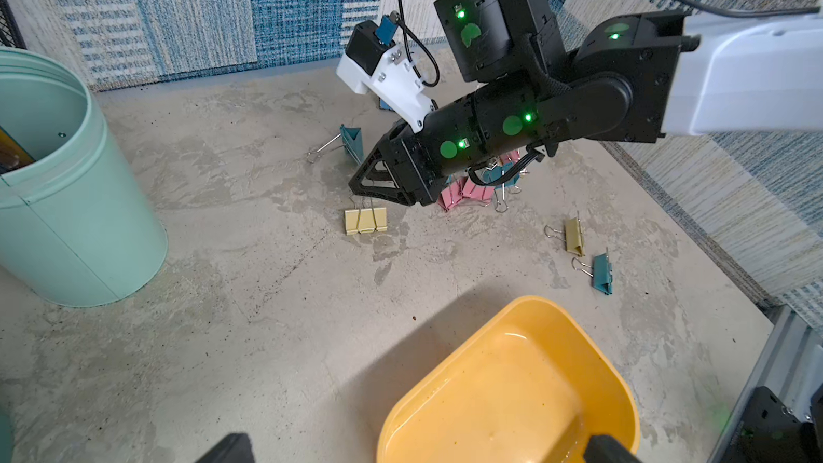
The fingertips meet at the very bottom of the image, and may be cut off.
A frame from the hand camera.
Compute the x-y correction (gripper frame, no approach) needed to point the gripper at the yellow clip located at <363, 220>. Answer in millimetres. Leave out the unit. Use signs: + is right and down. -70, 68
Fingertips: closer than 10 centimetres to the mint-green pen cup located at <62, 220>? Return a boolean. False
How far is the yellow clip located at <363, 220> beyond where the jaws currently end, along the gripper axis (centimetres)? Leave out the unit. 32.7
